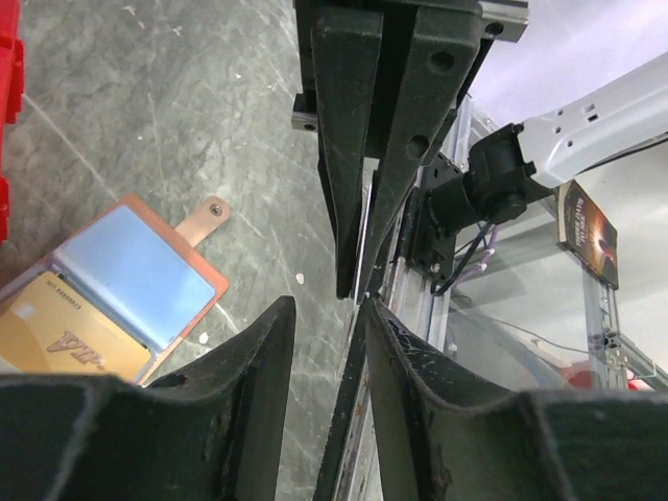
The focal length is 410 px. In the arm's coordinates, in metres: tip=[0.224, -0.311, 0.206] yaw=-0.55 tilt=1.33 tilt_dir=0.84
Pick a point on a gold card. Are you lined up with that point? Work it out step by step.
Gold card: pixel (52, 331)
Where the gripper would land if lowered vertically: (180, 365)
Error right in the image ≈ -0.083 m
Error up in the image ≈ 0.010 m
Image right, in the arm's axes = (cos(yaw), sin(yaw)) = (cos(-0.55), sin(-0.55)) = (0.853, -0.523)
Image up, in the arm's axes = (-sin(yaw), cos(yaw)) = (0.523, 0.853)
Move = error right × image right + error up × image up = -0.083 × (0.853, -0.523) + 0.010 × (0.523, 0.853) = (-0.066, 0.052) m
New position = tip + move = (0.224, -0.311) + (-0.066, 0.052) = (0.158, -0.259) m
Length of the move = √((-0.066)² + 0.052²) = 0.084 m
Lined up (within 0.02 m)? 0.084 ≥ 0.02, so no
